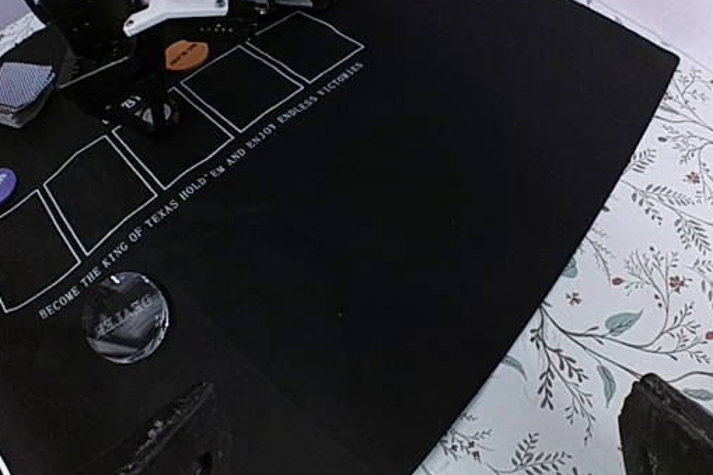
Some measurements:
Aligning the claw with the orange disc in the tool frame takes 0.221 meters left and 0.010 meters up.
